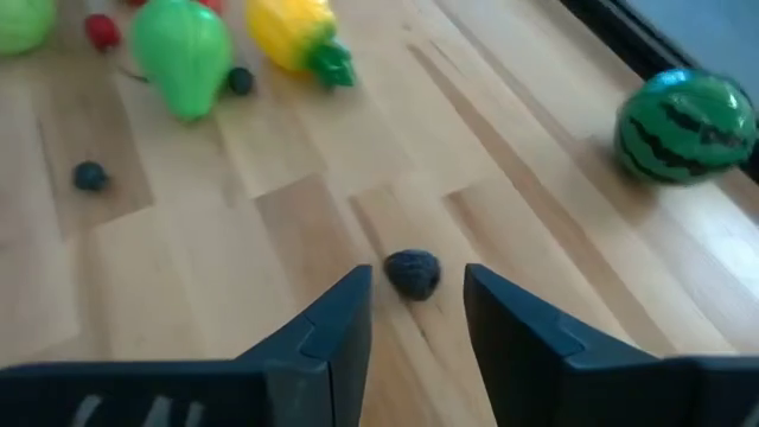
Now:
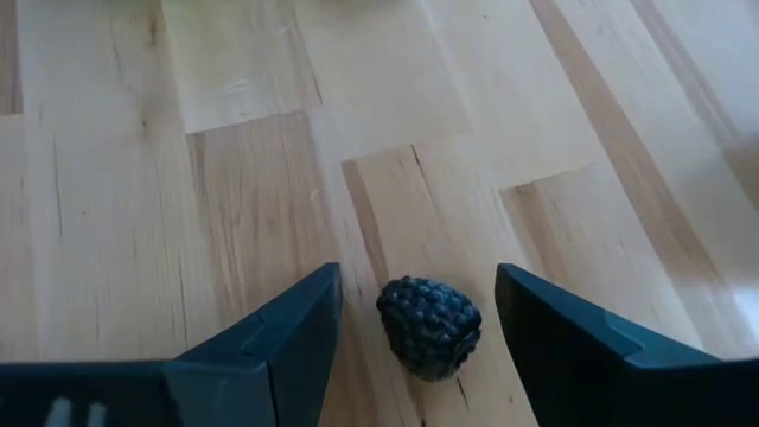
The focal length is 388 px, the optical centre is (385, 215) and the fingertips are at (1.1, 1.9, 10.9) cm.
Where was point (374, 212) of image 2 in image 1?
[372, 222]
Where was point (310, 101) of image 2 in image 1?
[320, 167]
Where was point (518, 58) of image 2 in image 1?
[436, 121]
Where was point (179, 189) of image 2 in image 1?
[257, 231]
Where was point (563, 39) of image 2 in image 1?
[462, 106]
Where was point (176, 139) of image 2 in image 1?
[247, 203]
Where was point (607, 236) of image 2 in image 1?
[511, 218]
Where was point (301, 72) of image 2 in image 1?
[312, 152]
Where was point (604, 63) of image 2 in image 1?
[489, 115]
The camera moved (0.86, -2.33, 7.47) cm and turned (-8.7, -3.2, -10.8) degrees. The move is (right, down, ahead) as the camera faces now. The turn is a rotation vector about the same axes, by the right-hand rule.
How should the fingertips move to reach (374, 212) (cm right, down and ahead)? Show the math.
Same point in image 1: (372, 222)
Lens distortion: small
With the camera's turn undone = (372, 222) rotated by (8.7, 3.2, 10.8) degrees = (398, 163)
Shift in y = 163 - 212 = -49 px
Pixels from centre = 163 - 215 = -52 px
Depth = (focal length · move down - pixels from centre · move ahead) / shift = (388 · (-2.33) - (-52) · 7.47) / (-49) = (-904.04 - (-388.44)) / (-49) = -515.6 / (-49) = 10.5 cm
Right of the camera = (x - centre x) · depth / focal length = (374 - 385) · 10.5 / 388 = -0.3 cm
Down from the camera = (y - centre y) · depth / focal length = (212 - 215) · 10.5 / 388 = -0.1 cm
From the fingertips = (right, down, depth) - fingertips = (-0.3, -0.1, 10.5) - (1.1, 1.9, 10.9) = (-1.4, -2.0, -0.4) cm
Would the fingertips close on that exact spot? no
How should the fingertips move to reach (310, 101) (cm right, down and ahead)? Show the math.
Same point in image 1: (320, 167)
Lens distortion: small
With the camera's turn undone = (320, 167) rotated by (8.7, 3.2, 10.8) degrees = (356, 97)
Shift in x = 356 - 310 = 46 px
Pixels from centre = 356 - 385 = -29 px
Depth = (focal length · move right - pixels from centre · move ahead) / shift = (388 · 0.86 - (-29) · 7.47) / 46 = (333.68 - (-216.63)) / 46 = 550.31 / 46 = 12.0 cm
Right of the camera = (x - centre x) · depth / focal length = (310 - 385) · 12.0 / 388 = -2.3 cm
Down from the camera = (y - centre y) · depth / focal length = (101 - 215) · 12.0 / 388 = -3.5 cm
From the fingertips = (right, down, depth) - fingertips = (-2.3, -3.5, 12.0) - (1.1, 1.9, 10.9) = (-3.4, -5.4, 1.1) cm
Would the fingertips close on that exact spot? no
